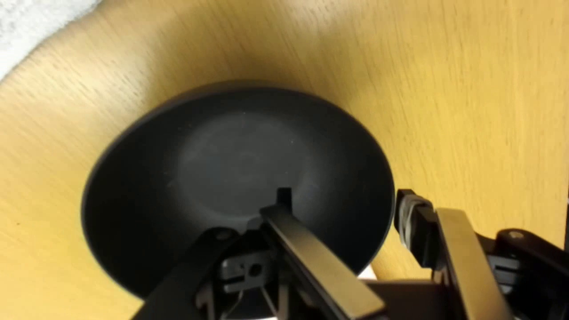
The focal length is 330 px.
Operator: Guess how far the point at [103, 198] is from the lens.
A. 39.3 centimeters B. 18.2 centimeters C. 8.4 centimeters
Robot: B. 18.2 centimeters
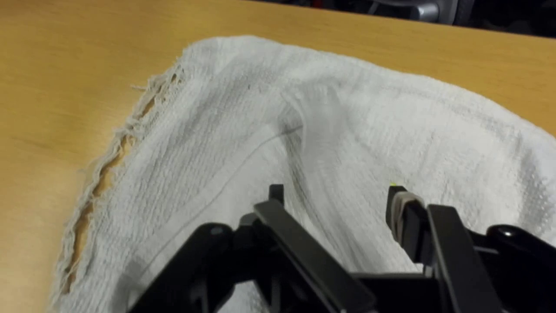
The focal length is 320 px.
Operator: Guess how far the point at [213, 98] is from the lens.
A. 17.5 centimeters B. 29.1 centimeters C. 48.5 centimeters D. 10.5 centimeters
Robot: B. 29.1 centimeters
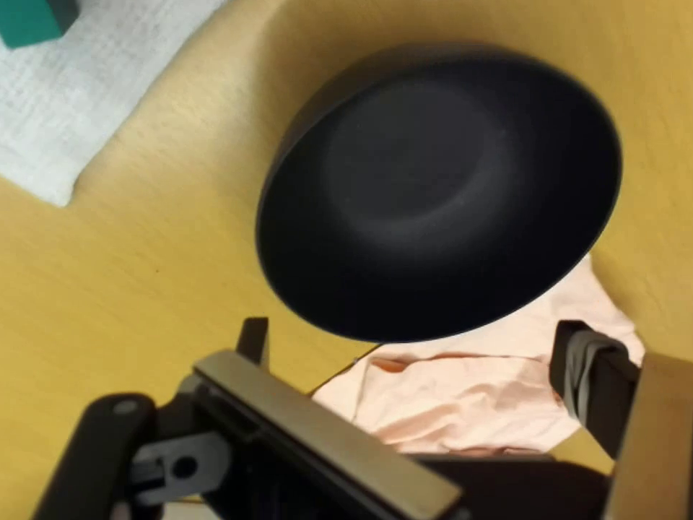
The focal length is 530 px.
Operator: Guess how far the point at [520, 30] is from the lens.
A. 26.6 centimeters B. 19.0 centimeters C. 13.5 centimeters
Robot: A. 26.6 centimeters
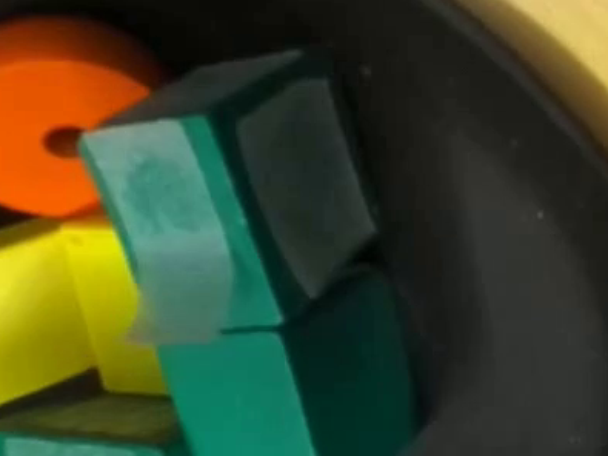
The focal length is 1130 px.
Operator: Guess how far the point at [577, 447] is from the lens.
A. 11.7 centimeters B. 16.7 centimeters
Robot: B. 16.7 centimeters
